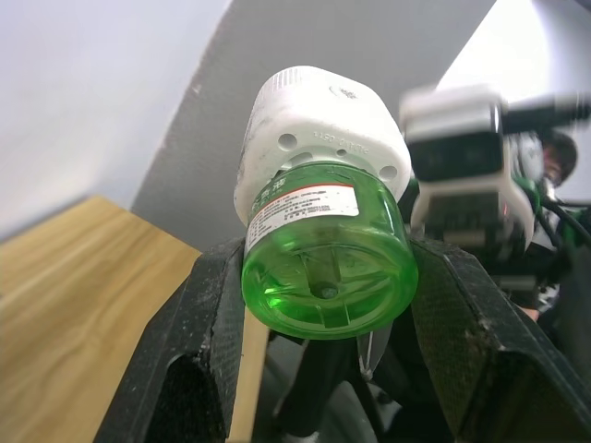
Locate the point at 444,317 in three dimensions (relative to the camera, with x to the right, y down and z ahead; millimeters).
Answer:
(31, 20, 73)

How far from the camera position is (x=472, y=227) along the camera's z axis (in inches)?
6.93

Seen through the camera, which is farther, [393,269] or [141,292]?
[141,292]

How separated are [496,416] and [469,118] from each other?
0.119 m

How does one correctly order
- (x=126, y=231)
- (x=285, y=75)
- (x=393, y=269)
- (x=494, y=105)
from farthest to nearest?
(x=126, y=231)
(x=494, y=105)
(x=285, y=75)
(x=393, y=269)

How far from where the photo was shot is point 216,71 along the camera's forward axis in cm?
67.7

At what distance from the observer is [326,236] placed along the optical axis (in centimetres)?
7.9

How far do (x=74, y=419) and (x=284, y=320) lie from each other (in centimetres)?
25.6

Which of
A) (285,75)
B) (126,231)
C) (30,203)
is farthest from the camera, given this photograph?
(126,231)

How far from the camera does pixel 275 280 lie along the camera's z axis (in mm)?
88

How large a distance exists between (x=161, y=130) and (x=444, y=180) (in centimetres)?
62.6

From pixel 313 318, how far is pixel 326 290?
0.012 meters

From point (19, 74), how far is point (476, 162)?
1.080 feet

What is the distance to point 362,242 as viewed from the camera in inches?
3.15

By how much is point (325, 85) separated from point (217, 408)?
0.092m

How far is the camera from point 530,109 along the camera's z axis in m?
0.145

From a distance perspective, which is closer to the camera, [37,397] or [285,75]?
[285,75]

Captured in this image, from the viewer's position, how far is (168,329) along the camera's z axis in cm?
6.3

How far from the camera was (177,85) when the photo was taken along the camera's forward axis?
2.074ft

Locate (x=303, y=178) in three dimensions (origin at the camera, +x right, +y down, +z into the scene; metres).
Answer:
(0.002, -0.010, 0.092)

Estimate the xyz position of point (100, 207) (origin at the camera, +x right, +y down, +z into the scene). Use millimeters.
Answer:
(-275, -14, 516)

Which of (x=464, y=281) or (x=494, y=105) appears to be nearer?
(x=464, y=281)

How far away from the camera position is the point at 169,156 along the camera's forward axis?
2.454ft
